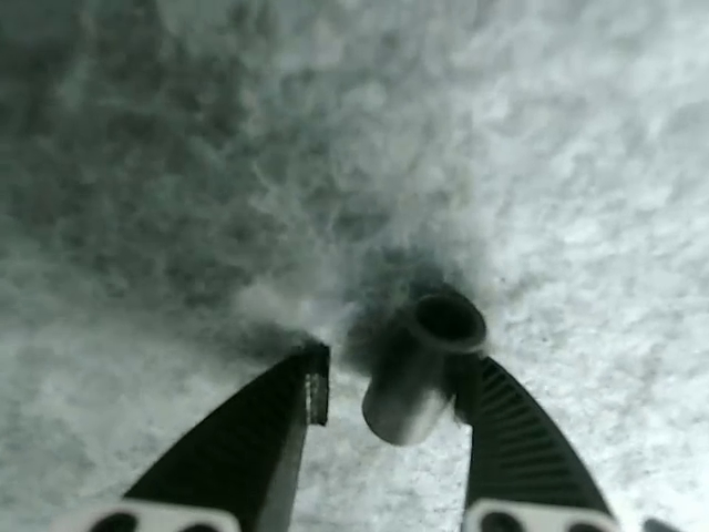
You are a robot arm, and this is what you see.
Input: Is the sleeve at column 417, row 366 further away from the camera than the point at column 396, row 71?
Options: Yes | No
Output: Yes
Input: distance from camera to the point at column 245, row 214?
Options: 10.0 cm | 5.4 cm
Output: 10.0 cm
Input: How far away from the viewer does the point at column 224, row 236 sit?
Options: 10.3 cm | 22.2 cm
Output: 10.3 cm
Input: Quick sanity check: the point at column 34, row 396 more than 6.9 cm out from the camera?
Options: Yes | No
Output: Yes
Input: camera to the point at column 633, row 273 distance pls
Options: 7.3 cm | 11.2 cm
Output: 11.2 cm
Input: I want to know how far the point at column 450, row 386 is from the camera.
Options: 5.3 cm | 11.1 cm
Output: 11.1 cm
